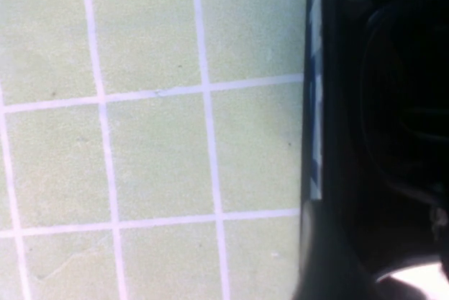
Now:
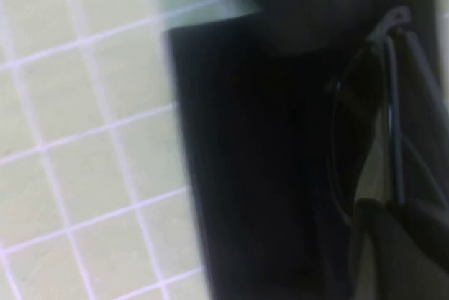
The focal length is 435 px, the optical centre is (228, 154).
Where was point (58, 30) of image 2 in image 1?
out of view
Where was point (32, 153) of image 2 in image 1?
[86, 104]
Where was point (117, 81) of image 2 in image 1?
[234, 19]
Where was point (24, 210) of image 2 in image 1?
[59, 182]
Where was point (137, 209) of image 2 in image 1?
[217, 222]
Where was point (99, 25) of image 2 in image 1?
out of view
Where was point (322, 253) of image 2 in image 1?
out of view
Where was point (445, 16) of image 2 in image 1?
out of view
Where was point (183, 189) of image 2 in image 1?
[294, 210]
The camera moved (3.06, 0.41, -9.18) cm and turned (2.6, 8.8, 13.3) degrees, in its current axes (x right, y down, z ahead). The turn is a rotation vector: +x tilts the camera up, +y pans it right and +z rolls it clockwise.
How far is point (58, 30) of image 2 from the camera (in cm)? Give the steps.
In image 1: out of view, so can't triangulate
Depth by eye ≈ 23.9 cm
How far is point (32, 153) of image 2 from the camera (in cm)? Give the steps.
In image 1: (86, 104)
Lens distortion: small
Without the rotation = (86, 104) rotated by (-2.6, -8.8, -13.3) degrees = (2, 165)
Parallax in x = 2 - 32 = -30 px
Pixels from centre = 2 - 228 = -226 px
Depth = (focal length × move right - pixels from centre × move ahead) / parallax = (435 × 3.06 - (-226) × (-9.18)) / (-30) = (1331.1 - 2074.68) / (-30) = -743.58 / (-30) = 24.8 cm
